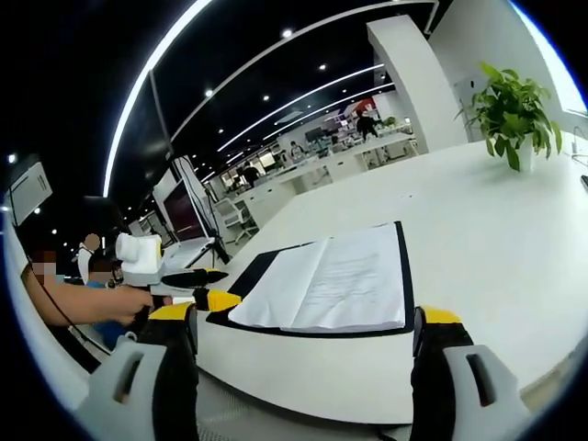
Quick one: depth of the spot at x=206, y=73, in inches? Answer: 82.0 inches.
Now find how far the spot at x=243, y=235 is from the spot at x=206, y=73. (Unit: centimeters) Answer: 298.0 centimeters.
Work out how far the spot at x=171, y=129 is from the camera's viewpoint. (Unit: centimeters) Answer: 288.6 centimeters.
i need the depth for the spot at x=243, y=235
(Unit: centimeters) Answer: 349.8 centimeters.
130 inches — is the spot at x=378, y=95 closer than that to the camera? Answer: No.
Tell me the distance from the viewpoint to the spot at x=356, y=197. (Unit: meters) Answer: 0.770 meters.
